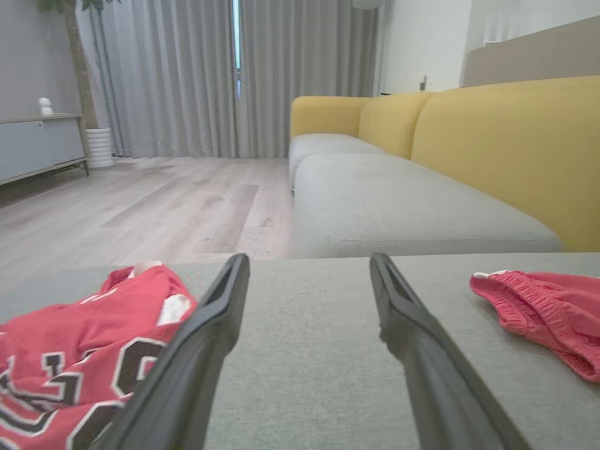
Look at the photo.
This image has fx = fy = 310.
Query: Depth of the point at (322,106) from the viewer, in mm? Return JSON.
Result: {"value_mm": 2699}
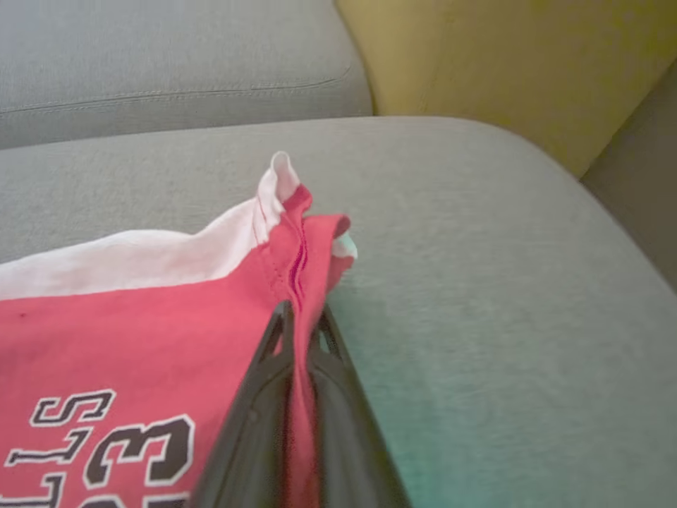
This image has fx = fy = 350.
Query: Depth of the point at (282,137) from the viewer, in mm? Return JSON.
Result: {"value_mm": 278}
